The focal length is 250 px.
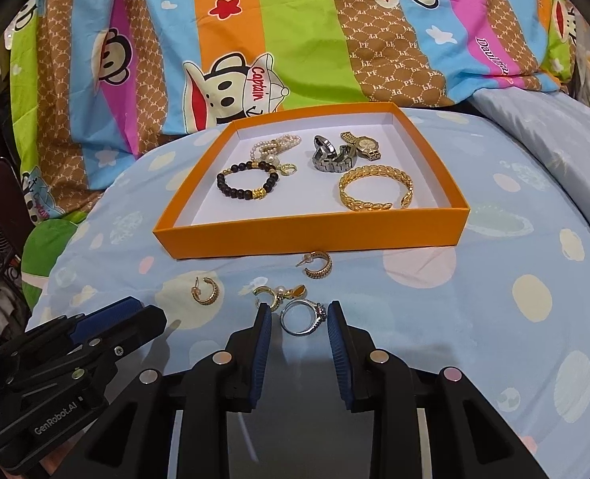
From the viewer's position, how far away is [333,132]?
0.272 m

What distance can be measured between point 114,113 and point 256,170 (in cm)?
53.7

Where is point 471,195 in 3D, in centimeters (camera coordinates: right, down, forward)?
(14.5, -3.8, 16.4)

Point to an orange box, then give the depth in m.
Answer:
[308,235], 0.144 m

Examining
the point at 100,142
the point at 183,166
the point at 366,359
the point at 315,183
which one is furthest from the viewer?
the point at 100,142

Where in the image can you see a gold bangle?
(375, 187)

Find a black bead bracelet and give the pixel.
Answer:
(247, 180)

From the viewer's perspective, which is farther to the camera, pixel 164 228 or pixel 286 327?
pixel 164 228

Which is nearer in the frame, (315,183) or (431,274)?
(431,274)

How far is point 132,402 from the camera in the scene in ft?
0.163

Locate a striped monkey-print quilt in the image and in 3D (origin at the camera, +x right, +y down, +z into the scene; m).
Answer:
[297, 42], at (0.002, -0.360, 0.345)

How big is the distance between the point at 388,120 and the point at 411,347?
0.869 feet

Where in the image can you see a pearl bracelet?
(275, 143)

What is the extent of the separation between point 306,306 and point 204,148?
292 millimetres

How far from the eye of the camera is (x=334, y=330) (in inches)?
4.01

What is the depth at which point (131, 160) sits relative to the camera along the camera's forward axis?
50.4 cm

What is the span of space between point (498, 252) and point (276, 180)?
0.190 m

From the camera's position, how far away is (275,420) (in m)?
0.093

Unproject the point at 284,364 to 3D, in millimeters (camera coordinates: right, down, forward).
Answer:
(-5, 62, 112)

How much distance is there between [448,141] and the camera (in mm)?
225

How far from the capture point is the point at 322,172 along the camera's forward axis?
0.217 metres

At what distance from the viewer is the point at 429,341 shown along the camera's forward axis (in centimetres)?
10.3

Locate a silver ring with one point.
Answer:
[302,319]
